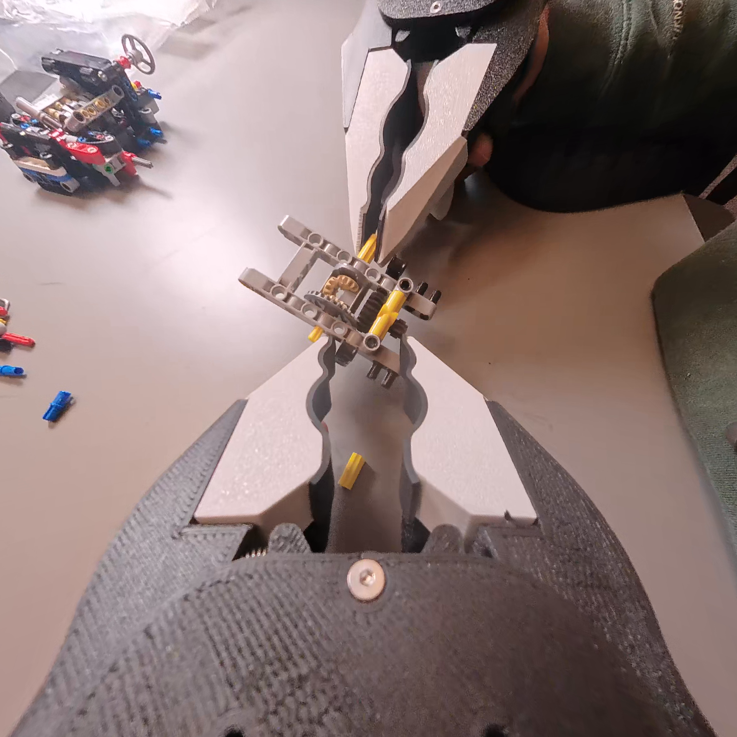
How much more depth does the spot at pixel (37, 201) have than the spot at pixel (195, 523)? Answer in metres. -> 0.165 m, approximately.
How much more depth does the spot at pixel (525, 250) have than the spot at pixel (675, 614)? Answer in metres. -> 0.088 m, approximately.
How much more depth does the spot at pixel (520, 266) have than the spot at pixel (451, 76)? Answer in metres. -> 0.072 m, approximately.
